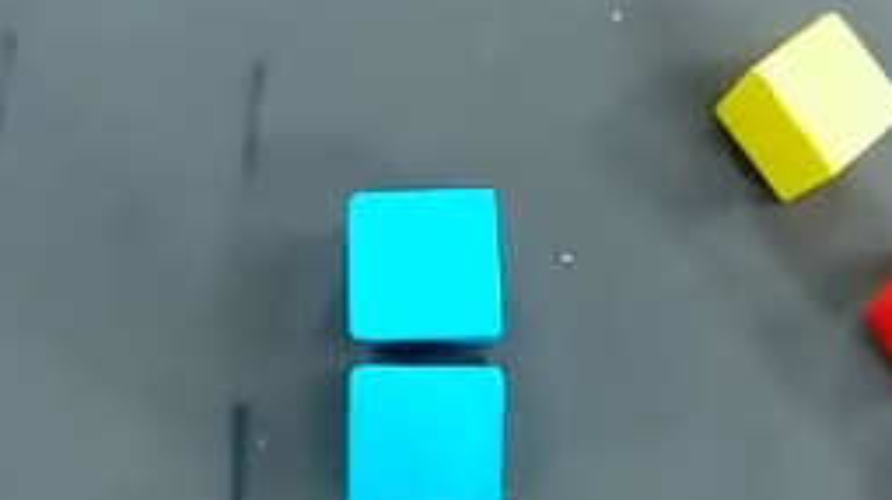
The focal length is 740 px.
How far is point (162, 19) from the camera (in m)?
0.182
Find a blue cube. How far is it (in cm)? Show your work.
Position in the image: (418, 246)
Endpoints: (425, 190), (425, 344)
Apparent span = 344 - 190 = 154 px
Actual span: about 3.1 cm
Distance from the camera = focal length * actual span / apparent span = 740 * 3.1 / 154 = 14.9 cm
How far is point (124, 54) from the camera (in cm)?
18.1
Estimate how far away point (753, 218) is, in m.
0.177
